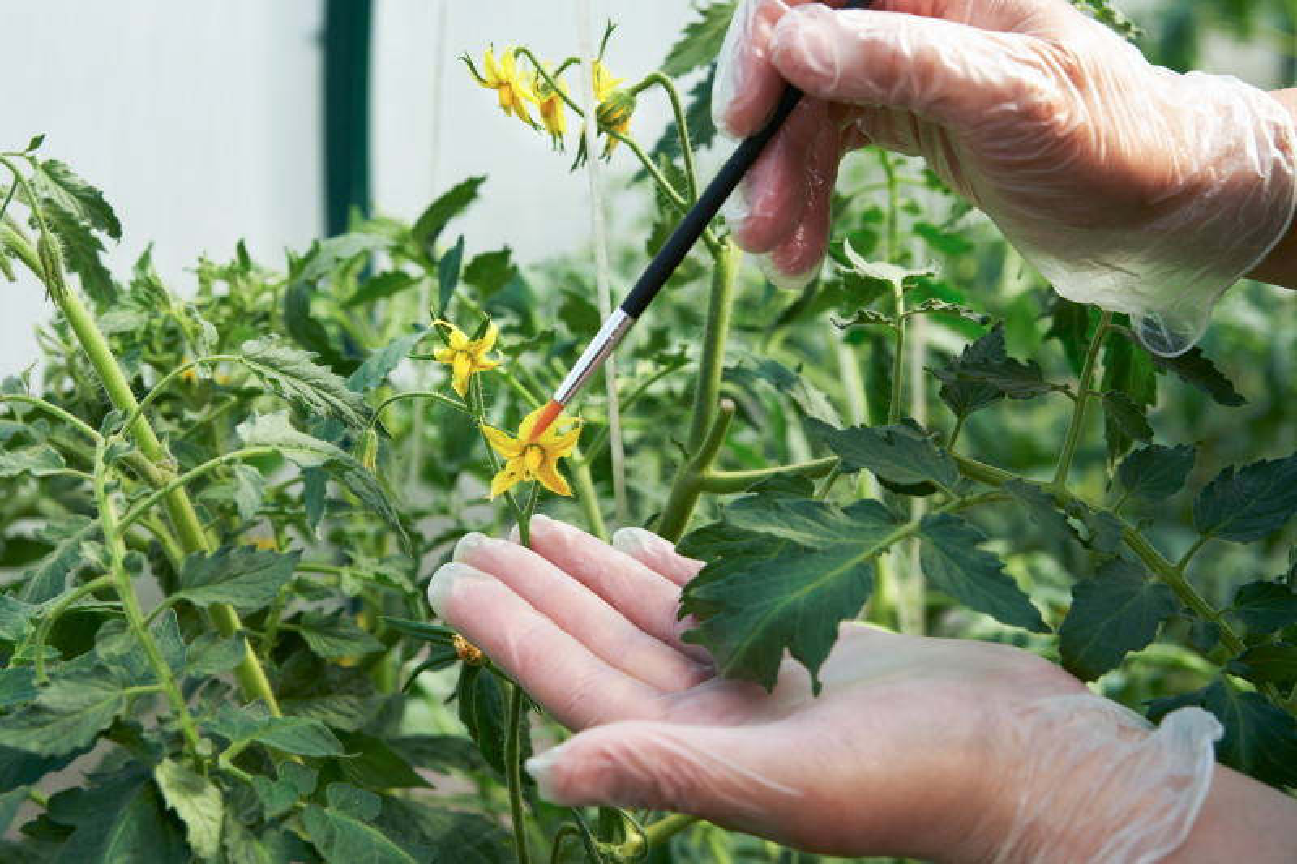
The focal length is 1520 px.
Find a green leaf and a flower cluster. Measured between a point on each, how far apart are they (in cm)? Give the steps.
Green leaf: at (783, 582), depth ≈ 37.1 cm
Flower cluster: at (553, 94), depth ≈ 47.1 cm
Gap across the image ≈ 15.4 cm
Depth gap = 47.1 - 37.1 = 10.0 cm
Total distance = sqrt(gap across the image^2 + depth gap^2) = sqrt(15.4^2 + 10.0^2) = 18.4 cm
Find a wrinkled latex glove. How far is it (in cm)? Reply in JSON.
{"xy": [824, 749], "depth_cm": 37.9}
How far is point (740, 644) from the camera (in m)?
0.370
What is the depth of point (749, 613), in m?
0.370
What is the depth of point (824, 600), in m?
0.364
